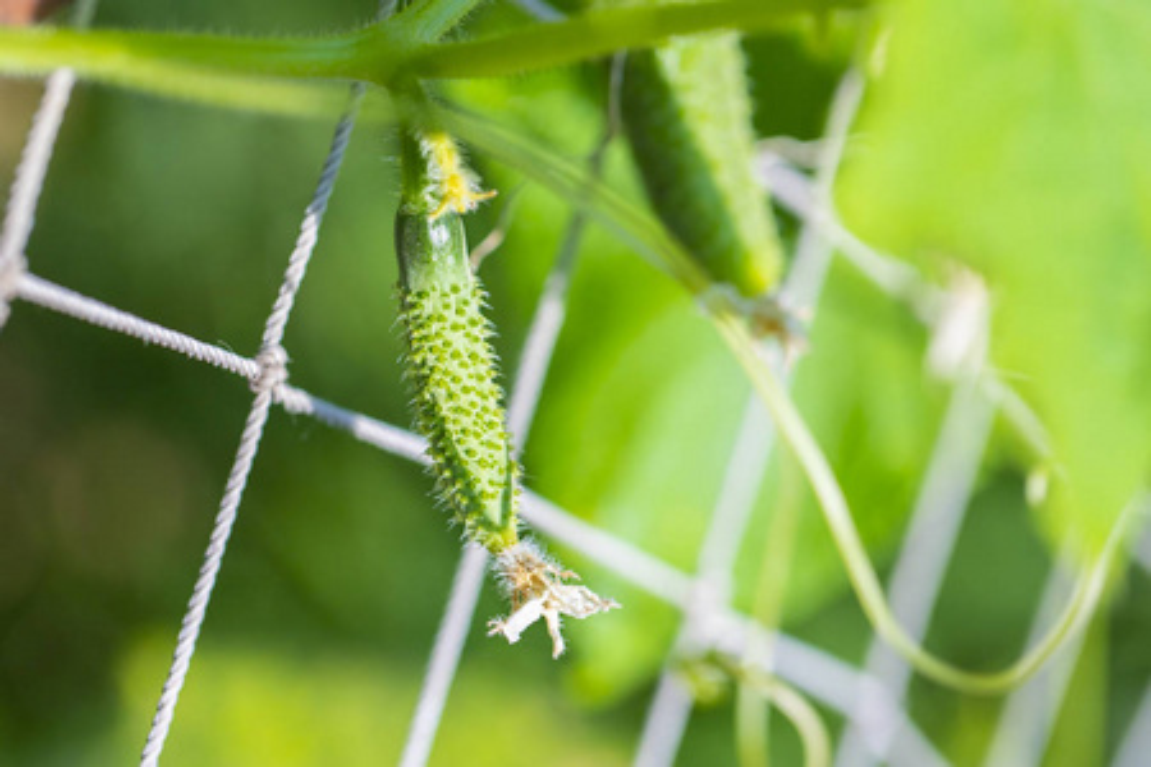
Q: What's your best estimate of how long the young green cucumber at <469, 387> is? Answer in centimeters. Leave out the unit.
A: 7.3
